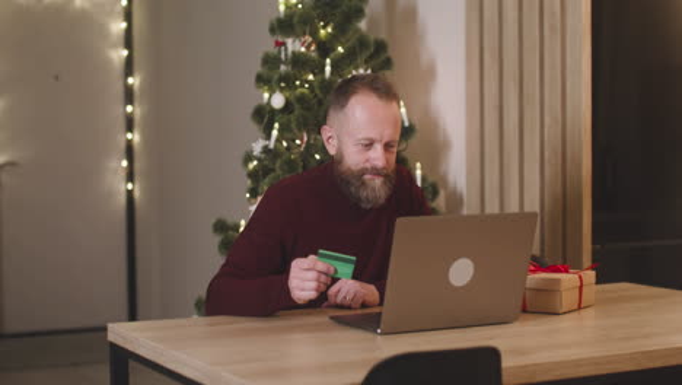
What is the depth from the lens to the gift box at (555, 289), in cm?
221.9
